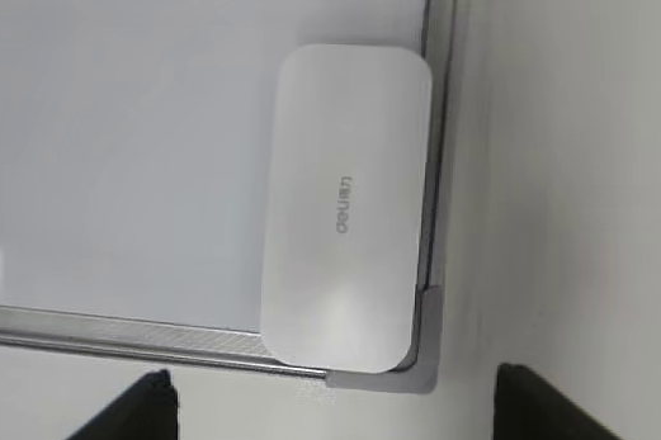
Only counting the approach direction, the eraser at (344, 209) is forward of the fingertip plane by 14.9 cm.
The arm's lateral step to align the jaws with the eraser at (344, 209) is 0.8 cm to the right.
